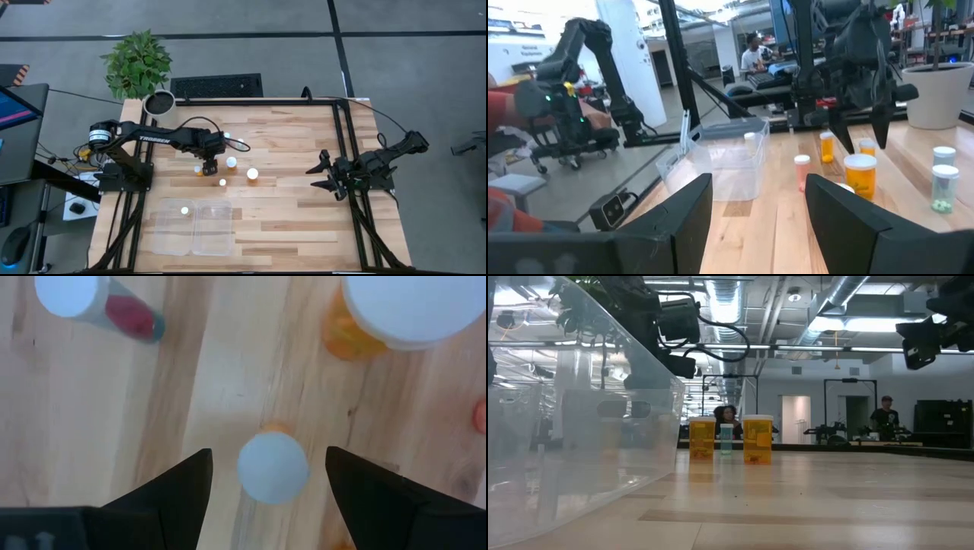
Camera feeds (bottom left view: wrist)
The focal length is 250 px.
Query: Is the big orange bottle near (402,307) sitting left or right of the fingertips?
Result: right
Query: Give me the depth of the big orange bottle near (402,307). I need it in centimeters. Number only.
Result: 7.6
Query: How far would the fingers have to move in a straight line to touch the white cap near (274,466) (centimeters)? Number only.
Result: 1.8
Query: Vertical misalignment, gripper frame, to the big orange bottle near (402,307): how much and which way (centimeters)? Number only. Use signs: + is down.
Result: -6.1
